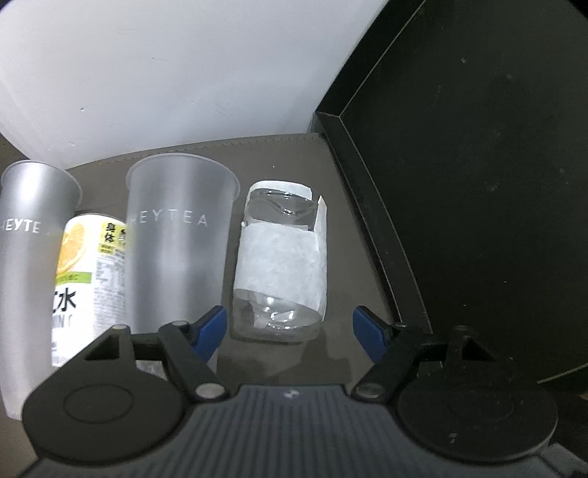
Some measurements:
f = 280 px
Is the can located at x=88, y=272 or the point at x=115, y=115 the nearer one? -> can located at x=88, y=272
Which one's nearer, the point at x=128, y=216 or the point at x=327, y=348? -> point at x=128, y=216
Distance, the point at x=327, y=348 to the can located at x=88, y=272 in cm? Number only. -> 18.4
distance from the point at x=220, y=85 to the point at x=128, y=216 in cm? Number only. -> 17.8
